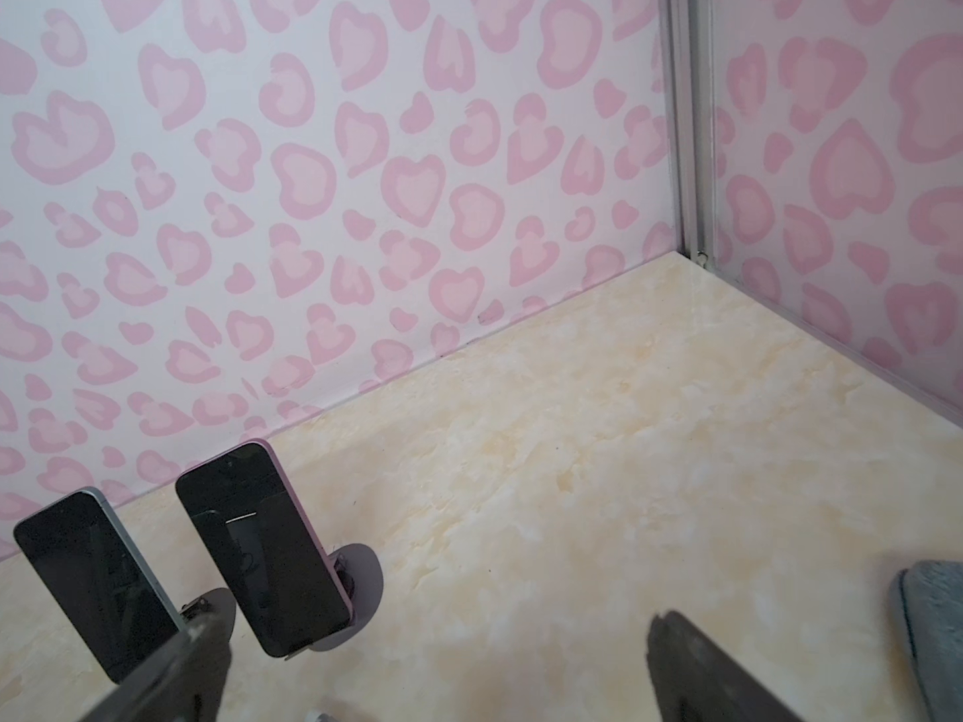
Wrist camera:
If the gripper sweeps from the far right of the camera view to the far left, does it pass the phone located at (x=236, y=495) before or after passing its current position?
[a] before
[b] after
b
If the gripper moves right in the camera's view, relative to the phone is it heading toward it or away from it?
[a] away from it
[b] toward it
a
